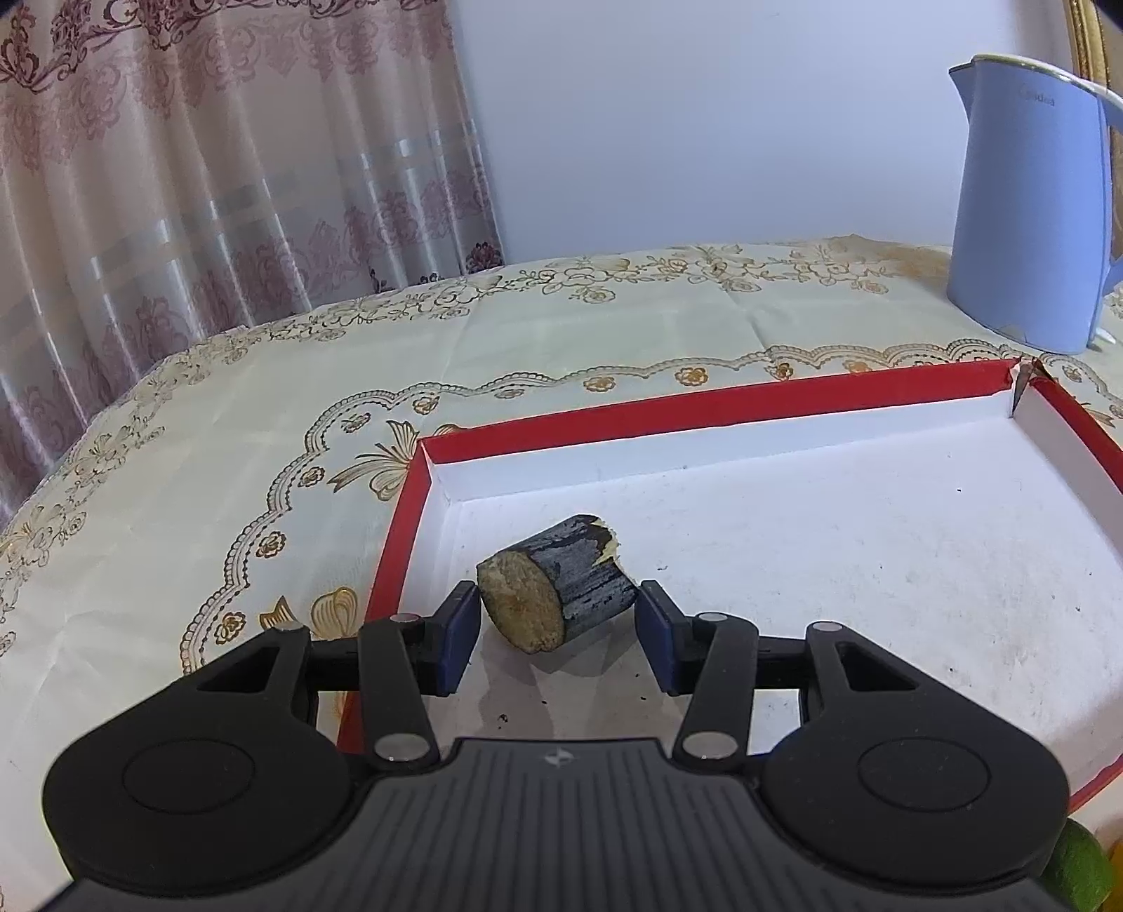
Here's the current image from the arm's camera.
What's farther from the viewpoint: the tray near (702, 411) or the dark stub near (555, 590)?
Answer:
From the camera's viewpoint, the farther of the tray near (702, 411) and the dark stub near (555, 590) is the tray.
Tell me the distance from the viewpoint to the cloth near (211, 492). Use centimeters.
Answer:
In this image, the depth of the cloth near (211, 492) is roughly 27.5 cm.
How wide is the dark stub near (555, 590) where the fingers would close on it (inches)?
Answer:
The dark stub near (555, 590) has a width of 1.5 in.
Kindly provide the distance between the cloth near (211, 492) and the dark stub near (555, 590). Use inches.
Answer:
The cloth near (211, 492) and the dark stub near (555, 590) sit about 10.2 in from each other.
